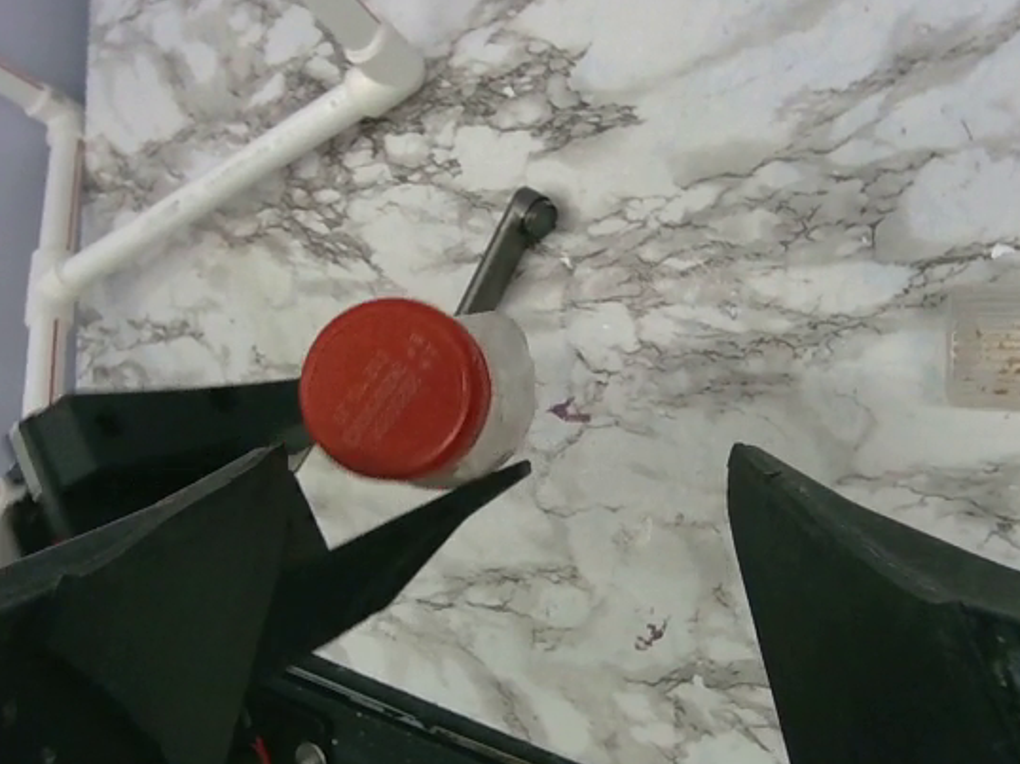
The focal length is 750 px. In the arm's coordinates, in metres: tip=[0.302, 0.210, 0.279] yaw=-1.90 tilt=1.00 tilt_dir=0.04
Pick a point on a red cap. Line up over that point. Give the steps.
Red cap: at (397, 387)
Where the gripper would land: (785, 415)
Gap right in the picture ≈ -0.021 m
Gap up in the picture ≈ 0.016 m
Picture right, in the arm's axes = (cos(yaw), sin(yaw)) = (cos(-1.90), sin(-1.90)) = (-0.323, -0.946)
Picture up, in the arm's axes = (-sin(yaw), cos(yaw)) = (0.946, -0.323)
Move = gap right × picture right + gap up × picture up = -0.021 × (-0.323, -0.946) + 0.016 × (0.946, -0.323) = (0.022, 0.015) m
Target = tip + move = (0.302, 0.210) + (0.022, 0.015) = (0.324, 0.225) m
Length of the move = √(0.022² + 0.015²) = 0.027 m
Lined up before the move (within 0.02 m)? 0.027 ≥ 0.02, so no
